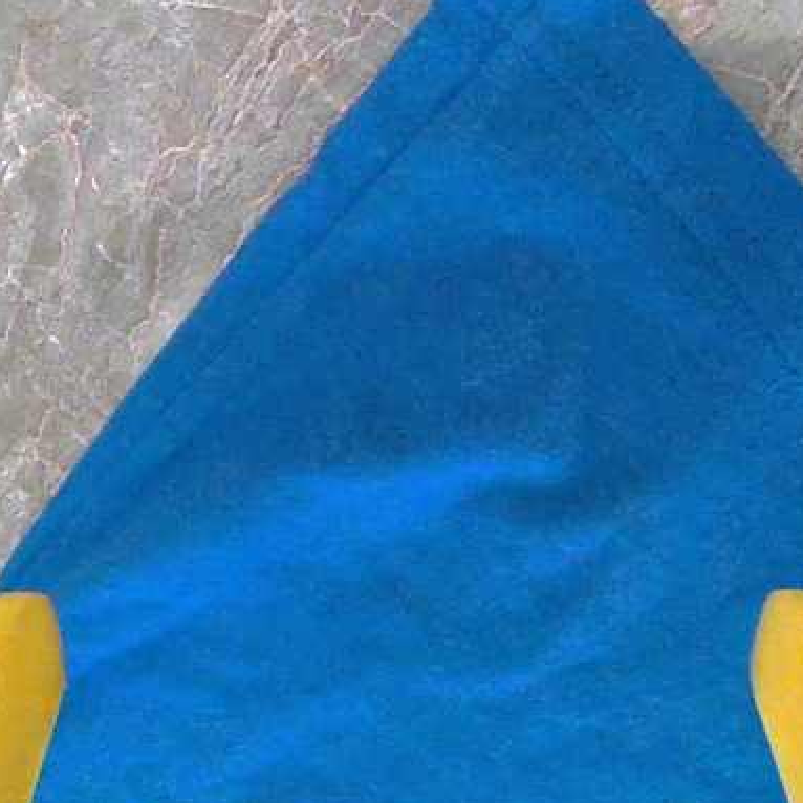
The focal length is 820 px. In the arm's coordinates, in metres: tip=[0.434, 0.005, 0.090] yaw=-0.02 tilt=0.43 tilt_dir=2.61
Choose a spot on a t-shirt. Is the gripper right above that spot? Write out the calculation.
T-shirt: at (562, 351)
Going straight down, the gripper lands at: (539, 428)
Gap right in the picture ~ 0.004 m
Gap up in the picture ~ 0.016 m
Picture right, in the arm's axes = (cos(yaw), sin(yaw)) = (cos(-0.02), sin(-0.02)) = (1.000, -0.020)
Picture up, in the arm's axes = (-sin(yaw), cos(yaw)) = (0.020, 1.000)
Move = gap right * picture right + gap up * picture up = 0.004 * (1.000, -0.020) + 0.016 * (0.020, 1.000) = (0.004, 0.016) m
Target = tip + move = (0.434, 0.005) + (0.004, 0.016) = (0.438, 0.021) m
Distance to move = sqrt(0.004**2 + 0.016**2) = 0.016 m
Lined up (within 0.02 m)? 0.016 < 0.02, so yes
